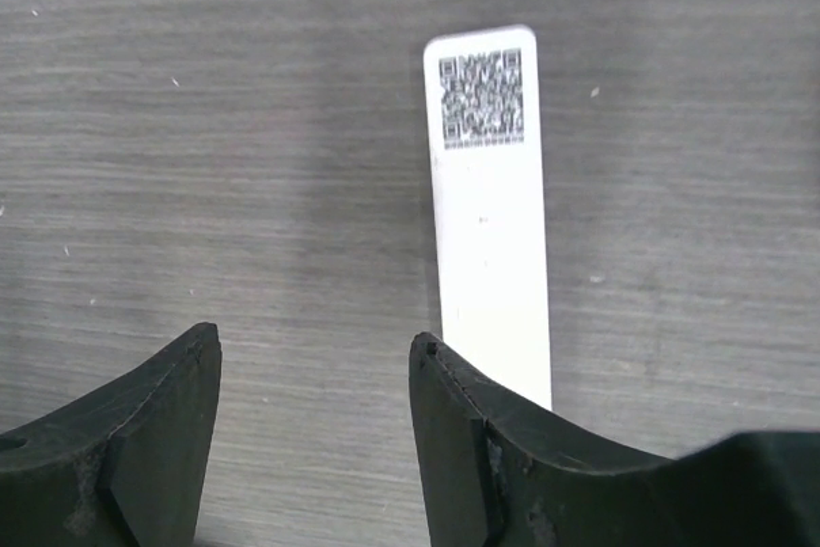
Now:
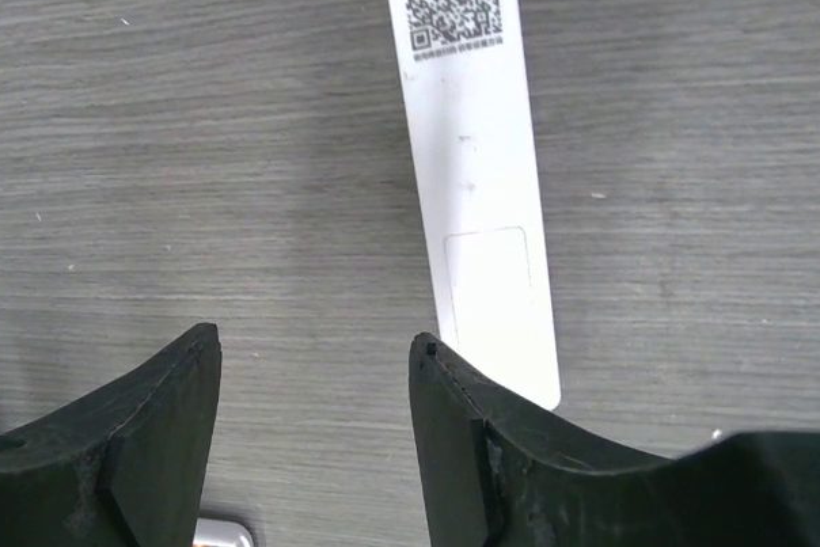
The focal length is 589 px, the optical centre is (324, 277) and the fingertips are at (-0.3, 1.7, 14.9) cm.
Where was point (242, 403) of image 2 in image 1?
[246, 446]
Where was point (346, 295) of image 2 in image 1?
[357, 350]
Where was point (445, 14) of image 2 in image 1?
[475, 111]
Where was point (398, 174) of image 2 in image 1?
[417, 244]
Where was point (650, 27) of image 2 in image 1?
[649, 139]
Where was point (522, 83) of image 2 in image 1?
[538, 175]
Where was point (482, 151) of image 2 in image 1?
[497, 231]
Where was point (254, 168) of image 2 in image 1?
[282, 226]
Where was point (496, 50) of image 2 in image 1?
[517, 147]
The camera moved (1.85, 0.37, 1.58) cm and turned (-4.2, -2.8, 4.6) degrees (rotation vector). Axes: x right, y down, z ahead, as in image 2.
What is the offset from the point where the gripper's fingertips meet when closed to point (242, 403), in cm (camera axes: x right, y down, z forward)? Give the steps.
Match in image 1: (246, 446)
Lens distortion: small
Without the rotation = (246, 446) rotated by (4.2, 2.8, -4.6) degrees = (288, 404)
Disparity in x = 288 - 242 = 46 px
Pixels from centre = 288 - 324 = -36 px
Depth = (focal length · move right - pixels from centre · move ahead) / disparity = (589 · 1.85 - (-36) · 1.58) / 46 = (1089.65 - (-56.88)) / 46 = 1146.53 / 46 = 24.9 cm
Right of the camera = (x - centre x) · depth / focal length = (242 - 324) · 24.9 / 589 = -3.5 cm
Down from the camera = (y - centre y) · depth / focal length = (403 - 277) · 24.9 / 589 = 5.3 cm
From the fingertips = (right, down, depth) - fingertips = (-3.5, 5.3, 24.9) - (-0.3, 1.7, 14.9) = (-3.2, 3.6, 10.0) cm
Would the fingertips close on that exact spot? no
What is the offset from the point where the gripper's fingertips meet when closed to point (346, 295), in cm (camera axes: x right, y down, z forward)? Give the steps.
Match in image 1: (357, 350)
Lens distortion: small
Without the rotation = (357, 350) rotated by (4.2, 2.8, -4.6) degrees = (390, 303)
Disparity in x = 390 - 346 = 44 px
Pixels from centre = 390 - 324 = 66 px
Depth = (focal length · move right - pixels from centre · move ahead) / disparity = (589 · 1.85 - 66 · 1.58) / 44 = (1089.65 - 104.28) / 44 = 985.37 / 44 = 22.4 cm
Right of the camera = (x - centre x) · depth / focal length = (346 - 324) · 22.4 / 589 = 0.8 cm
Down from the camera = (y - centre y) · depth / focal length = (295 - 277) · 22.4 / 589 = 0.7 cm
From the fingertips = (right, down, depth) - fingertips = (0.8, 0.7, 22.4) - (-0.3, 1.7, 14.9) = (1.1, -1.0, 7.5) cm
Would the fingertips close on that exact spot? no
